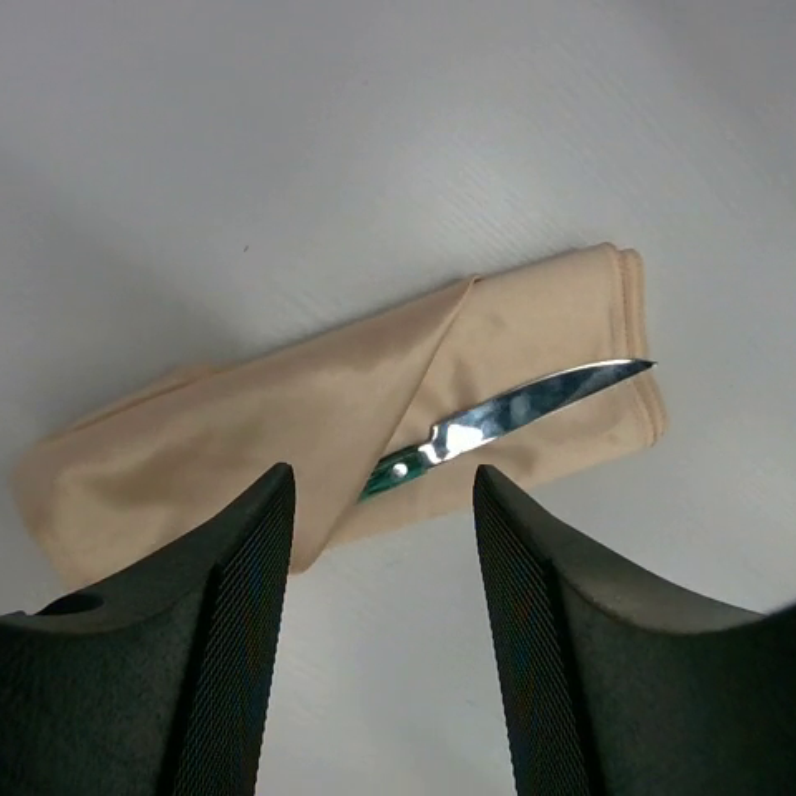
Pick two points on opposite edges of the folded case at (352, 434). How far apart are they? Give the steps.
Actual size ≈ 26.1 cm
Endpoints: (35, 538), (645, 339)
Apparent size = √((645 - 35)² + (538 - 339)²) = 642 px
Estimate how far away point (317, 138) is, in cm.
26.6
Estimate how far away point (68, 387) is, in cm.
25.4
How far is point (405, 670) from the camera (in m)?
0.304
